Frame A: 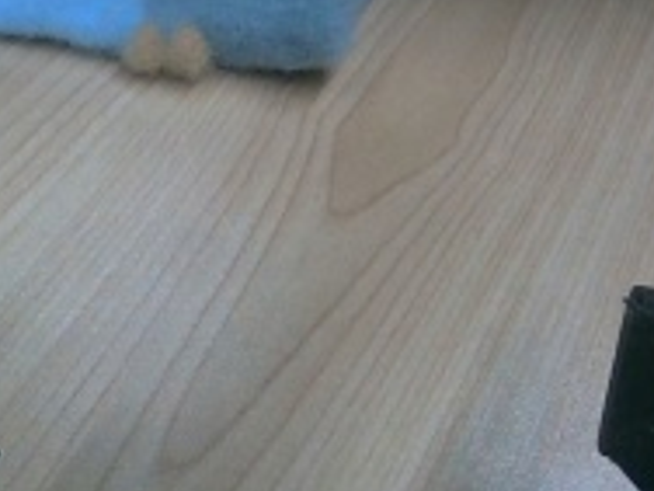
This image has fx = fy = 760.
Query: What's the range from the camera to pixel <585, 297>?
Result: 14.1 centimetres.
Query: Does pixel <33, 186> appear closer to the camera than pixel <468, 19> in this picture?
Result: Yes.
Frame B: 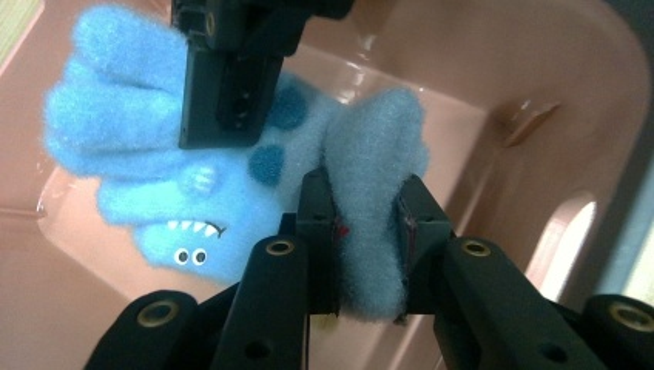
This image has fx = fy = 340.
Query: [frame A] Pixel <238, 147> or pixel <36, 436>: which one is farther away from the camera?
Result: Pixel <238, 147>.
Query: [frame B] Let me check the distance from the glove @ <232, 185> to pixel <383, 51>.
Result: 10.9 centimetres.
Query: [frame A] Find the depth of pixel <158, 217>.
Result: 14.1 centimetres.
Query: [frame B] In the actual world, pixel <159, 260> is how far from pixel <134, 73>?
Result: 5.7 centimetres.
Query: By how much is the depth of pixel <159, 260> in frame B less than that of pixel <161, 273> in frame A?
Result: 2.9 centimetres.
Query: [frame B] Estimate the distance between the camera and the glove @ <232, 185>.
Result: 10.2 centimetres.
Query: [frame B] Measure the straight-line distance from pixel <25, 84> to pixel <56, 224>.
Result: 8.3 centimetres.
